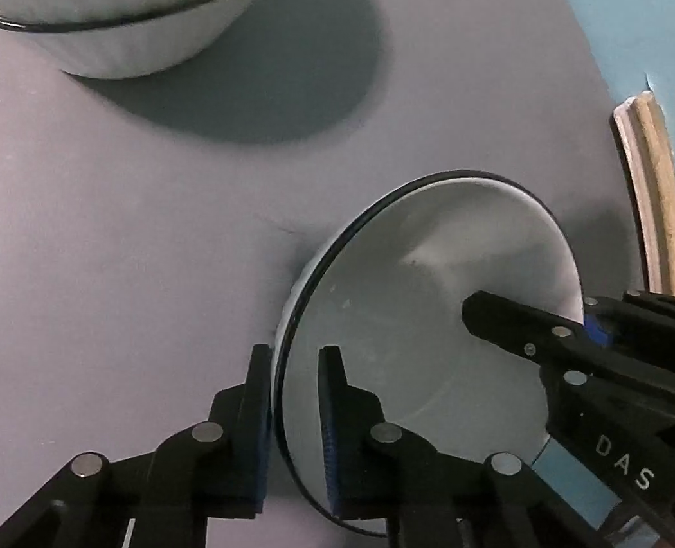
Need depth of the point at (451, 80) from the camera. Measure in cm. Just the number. 16.7
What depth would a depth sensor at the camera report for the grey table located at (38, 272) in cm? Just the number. 11.0
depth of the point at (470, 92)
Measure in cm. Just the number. 17.2
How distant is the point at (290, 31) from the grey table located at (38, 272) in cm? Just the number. 13.4
